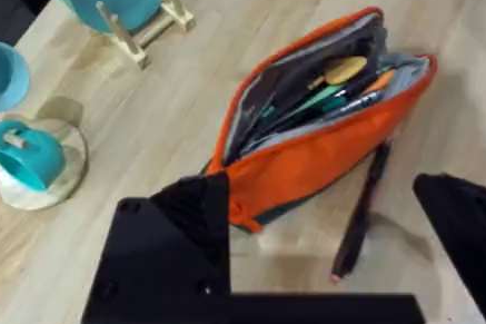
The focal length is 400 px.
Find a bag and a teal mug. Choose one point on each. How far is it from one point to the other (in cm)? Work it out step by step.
Bag: at (281, 165), depth: about 31.2 cm
Teal mug: at (35, 163), depth: about 34.1 cm
Offset across the image: about 20.4 cm
Depth offset = 34.1 - 31.2 = 2.9 cm
Straight-line distance = sqrt(offset across the image^2 + depth offset^2) = sqrt(20.4^2 + 2.9^2) = 20.6 cm
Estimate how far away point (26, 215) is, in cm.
41.4
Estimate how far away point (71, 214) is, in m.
0.407
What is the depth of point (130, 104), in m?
0.442
